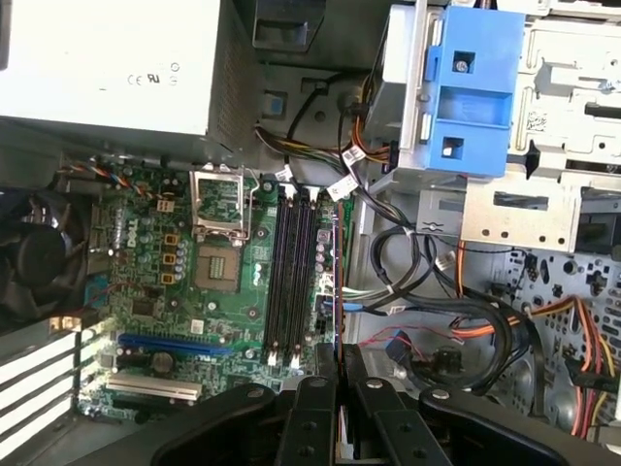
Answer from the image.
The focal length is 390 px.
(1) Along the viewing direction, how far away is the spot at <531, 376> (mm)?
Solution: The spot at <531, 376> sits about 294 mm away.
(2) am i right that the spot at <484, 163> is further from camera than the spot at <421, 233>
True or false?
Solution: False
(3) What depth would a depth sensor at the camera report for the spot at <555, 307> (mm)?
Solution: 271 mm, roughly.
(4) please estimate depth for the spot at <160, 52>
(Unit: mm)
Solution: 209 mm.
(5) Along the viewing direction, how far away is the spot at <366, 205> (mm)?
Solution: The spot at <366, 205> sits about 352 mm away.
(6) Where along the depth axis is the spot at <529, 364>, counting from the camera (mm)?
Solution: Looks like 300 mm.
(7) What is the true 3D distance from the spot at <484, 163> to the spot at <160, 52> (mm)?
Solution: Best guess: 183 mm.
